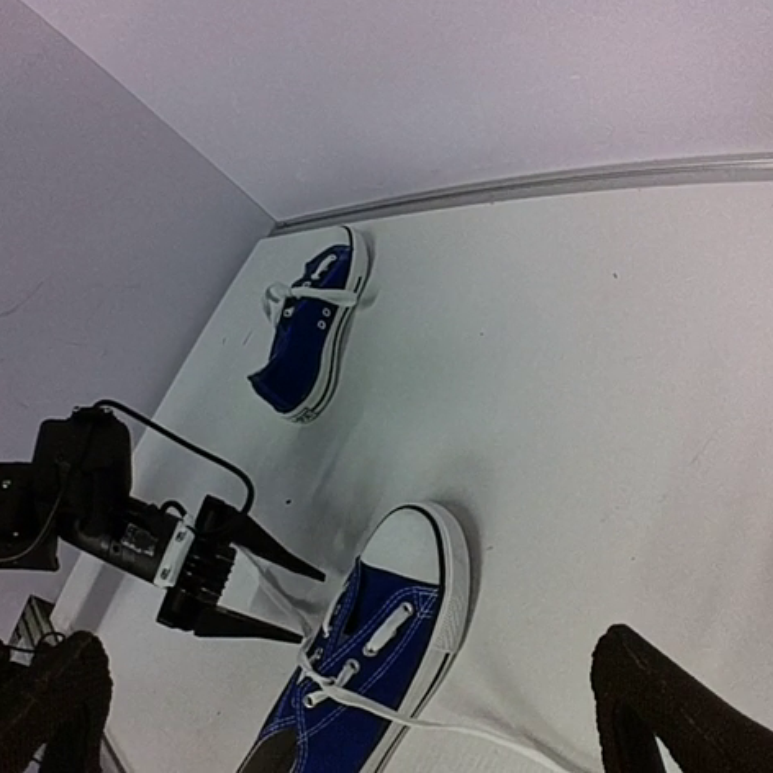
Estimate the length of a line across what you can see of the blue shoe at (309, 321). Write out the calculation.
Physical size ~ 9.2 cm
Edges: (266, 309), (346, 332)
Size in pixels = sqrt((346 - 266)**2 + (332 - 309)**2) = 83 px
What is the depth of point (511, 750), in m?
0.271
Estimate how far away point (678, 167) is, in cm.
41.2
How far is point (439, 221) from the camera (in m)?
0.598
